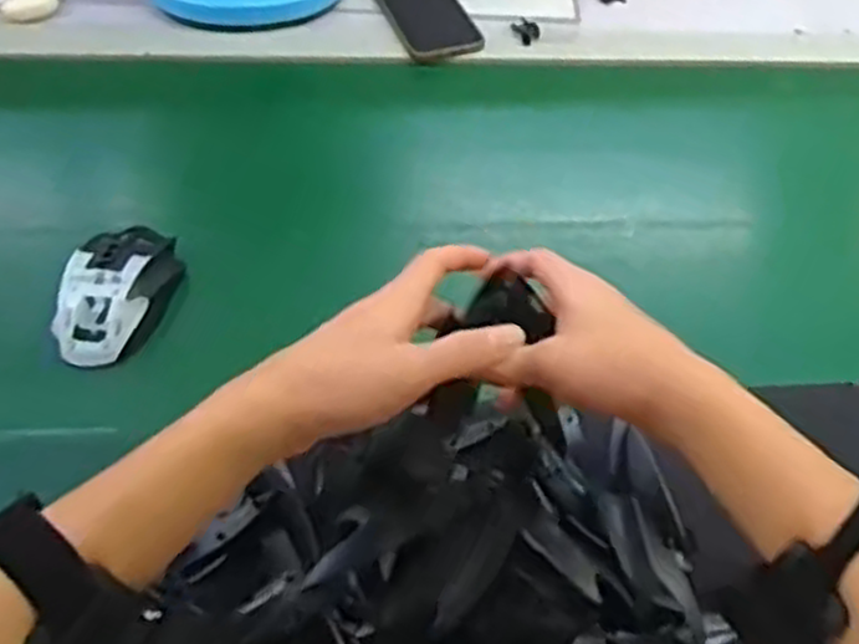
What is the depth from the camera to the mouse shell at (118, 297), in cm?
64.8
